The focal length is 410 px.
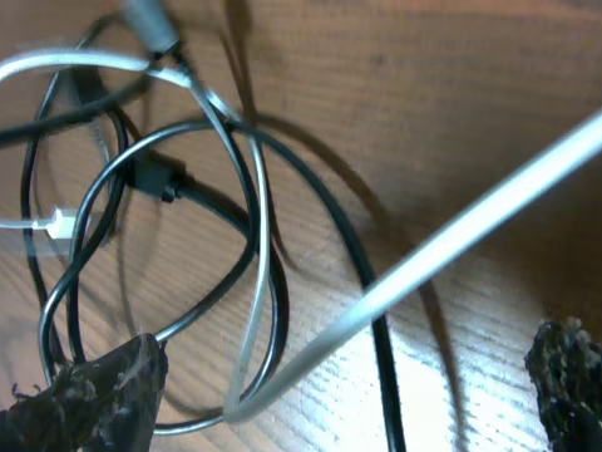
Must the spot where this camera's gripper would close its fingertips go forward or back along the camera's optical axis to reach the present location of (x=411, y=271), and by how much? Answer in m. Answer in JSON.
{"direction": "forward", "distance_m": 0.028}

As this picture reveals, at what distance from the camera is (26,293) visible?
0.833ft

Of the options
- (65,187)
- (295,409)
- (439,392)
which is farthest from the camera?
(65,187)

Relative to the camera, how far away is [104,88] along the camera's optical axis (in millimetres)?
208

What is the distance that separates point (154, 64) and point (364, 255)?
130mm

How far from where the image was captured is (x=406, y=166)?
0.408 feet

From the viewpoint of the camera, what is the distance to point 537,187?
0.104 metres

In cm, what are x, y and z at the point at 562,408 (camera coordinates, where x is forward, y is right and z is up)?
(7.9, 5.4, -3.8)

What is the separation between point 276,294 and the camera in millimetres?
151

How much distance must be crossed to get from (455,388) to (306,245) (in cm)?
6.6

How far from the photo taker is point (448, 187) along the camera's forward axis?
0.117 metres

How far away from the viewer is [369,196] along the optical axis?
0.431ft

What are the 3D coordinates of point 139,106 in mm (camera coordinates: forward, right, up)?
(194, -74, 55)

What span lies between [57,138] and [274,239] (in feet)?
0.512

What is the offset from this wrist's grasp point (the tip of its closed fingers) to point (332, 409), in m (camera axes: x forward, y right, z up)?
(0.045, 0.003, -0.029)

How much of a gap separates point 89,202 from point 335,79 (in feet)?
0.415

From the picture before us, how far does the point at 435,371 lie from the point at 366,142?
0.245ft

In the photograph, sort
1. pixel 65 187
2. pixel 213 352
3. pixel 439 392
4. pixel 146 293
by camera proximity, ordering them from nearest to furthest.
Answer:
pixel 439 392, pixel 213 352, pixel 146 293, pixel 65 187

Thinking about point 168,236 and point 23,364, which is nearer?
point 168,236

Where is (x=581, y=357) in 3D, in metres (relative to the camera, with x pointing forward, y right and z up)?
(0.072, 0.053, -0.025)

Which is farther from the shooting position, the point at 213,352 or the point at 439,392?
the point at 213,352

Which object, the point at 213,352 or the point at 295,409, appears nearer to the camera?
the point at 295,409

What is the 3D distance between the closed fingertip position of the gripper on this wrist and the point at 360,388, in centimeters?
4.6

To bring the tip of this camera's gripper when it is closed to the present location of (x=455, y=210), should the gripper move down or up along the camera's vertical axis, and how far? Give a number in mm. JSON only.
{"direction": "up", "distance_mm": 39}

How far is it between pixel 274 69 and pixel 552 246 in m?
0.111

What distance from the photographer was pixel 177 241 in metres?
0.181

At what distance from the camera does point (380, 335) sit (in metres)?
0.128
